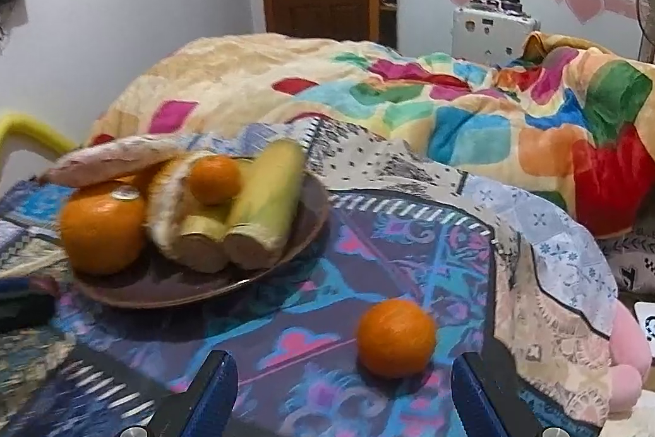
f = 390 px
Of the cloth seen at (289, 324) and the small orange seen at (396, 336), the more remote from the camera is the cloth.
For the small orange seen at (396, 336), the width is 36 millimeters.
